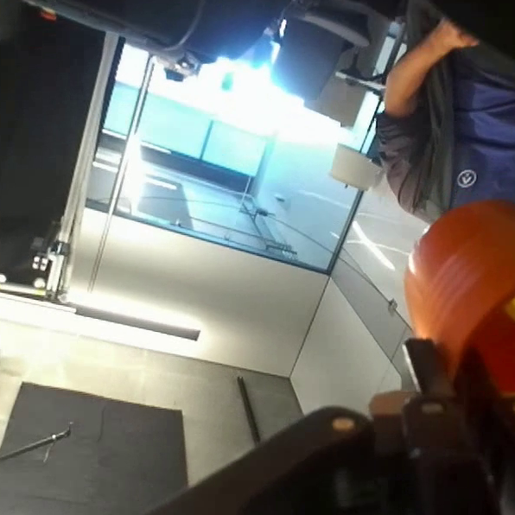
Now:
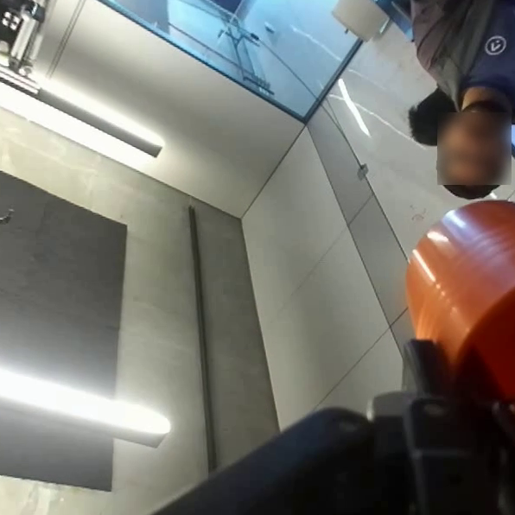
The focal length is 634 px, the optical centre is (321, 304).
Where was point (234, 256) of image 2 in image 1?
[290, 415]
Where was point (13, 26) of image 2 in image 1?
[42, 267]
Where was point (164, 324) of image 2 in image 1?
hidden
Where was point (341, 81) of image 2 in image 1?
[356, 225]
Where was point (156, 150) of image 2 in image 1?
[196, 334]
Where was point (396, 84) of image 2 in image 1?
[403, 219]
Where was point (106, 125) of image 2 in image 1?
[147, 322]
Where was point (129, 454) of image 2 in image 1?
out of view
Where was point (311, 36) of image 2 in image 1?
[319, 194]
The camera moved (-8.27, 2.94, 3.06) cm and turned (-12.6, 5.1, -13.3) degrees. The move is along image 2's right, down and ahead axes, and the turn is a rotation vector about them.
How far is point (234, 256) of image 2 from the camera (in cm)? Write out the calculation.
In image 1: (290, 415)
Lens distortion: small
Corrected for the turn = (290, 415) rotated by (12.6, -5.1, 13.3) degrees = (225, 259)
Disparity in x = 225 - 234 = -9 px, too small to triangulate
Depth ≈ 526.2 cm
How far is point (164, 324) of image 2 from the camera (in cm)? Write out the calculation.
In image 1: hidden, so can't triangulate
Depth ≈ 414.7 cm
